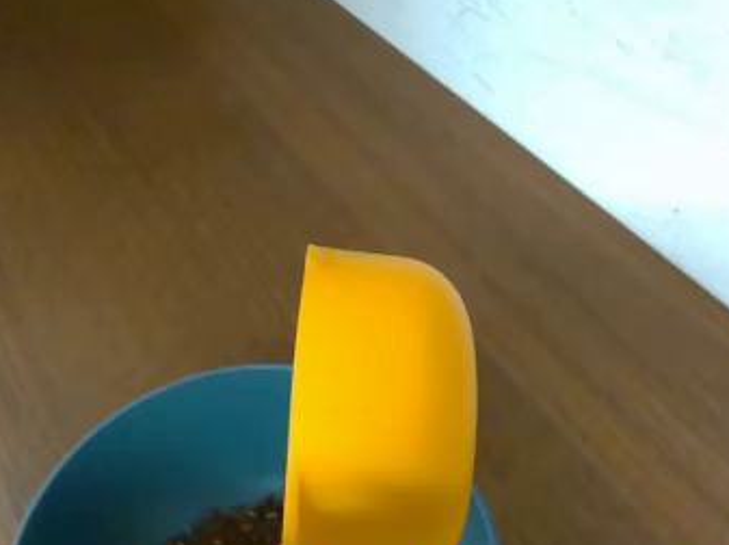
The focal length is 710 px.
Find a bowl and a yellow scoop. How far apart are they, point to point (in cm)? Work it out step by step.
Bowl: pixel (182, 457), depth ~ 30.3 cm
Yellow scoop: pixel (383, 381), depth ~ 10.8 cm
Offset across the image ~ 7.7 cm
Depth offset = 30.3 - 10.8 = 19.5 cm
Straight-line distance = sqrt(offset across the image**2 + depth offset**2) = sqrt(7.7**2 + 19.5**2) = 21.0 cm
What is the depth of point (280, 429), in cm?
30.2
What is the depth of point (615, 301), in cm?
43.7
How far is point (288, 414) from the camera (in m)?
0.297
